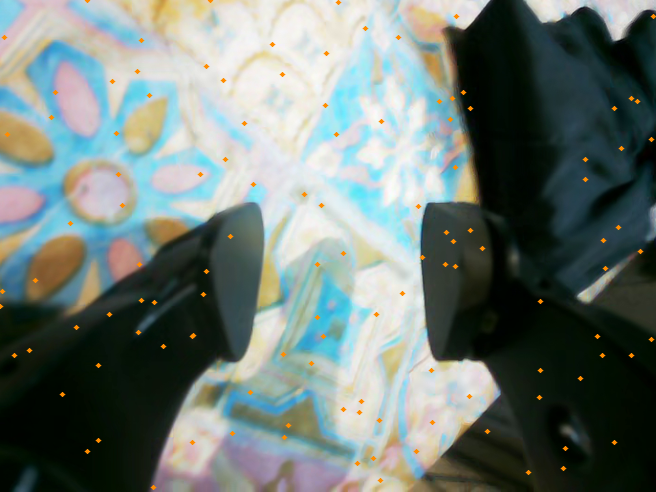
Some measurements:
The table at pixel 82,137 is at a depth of 10.1 centimeters.
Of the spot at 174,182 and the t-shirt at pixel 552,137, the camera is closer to the spot at 174,182.
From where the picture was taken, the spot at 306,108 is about 14.4 centimeters away.
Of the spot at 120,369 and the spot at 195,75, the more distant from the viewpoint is the spot at 195,75.
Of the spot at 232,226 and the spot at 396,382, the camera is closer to the spot at 232,226.
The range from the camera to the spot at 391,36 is 17.3 centimeters.
